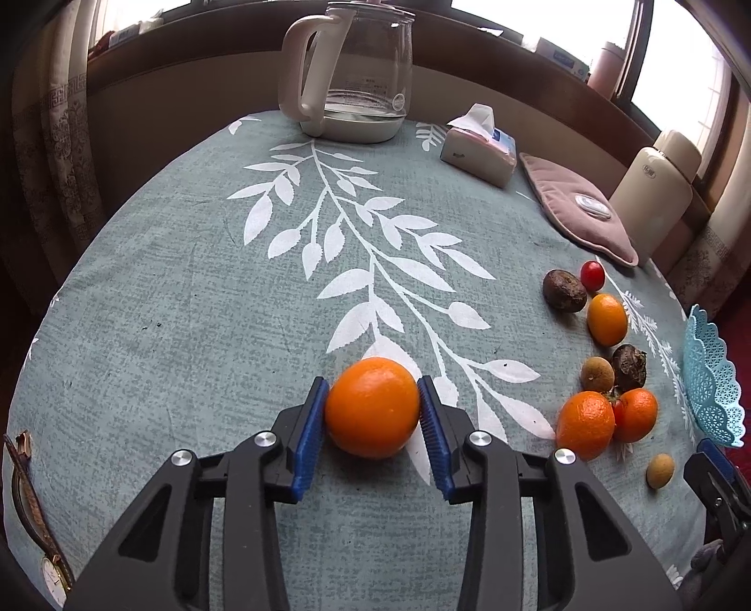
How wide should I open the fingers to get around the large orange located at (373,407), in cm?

3.6 cm

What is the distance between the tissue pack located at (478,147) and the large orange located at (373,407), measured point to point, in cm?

32.5 cm

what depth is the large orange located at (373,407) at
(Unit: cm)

9.9 cm

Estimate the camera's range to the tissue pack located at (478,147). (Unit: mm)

291 mm

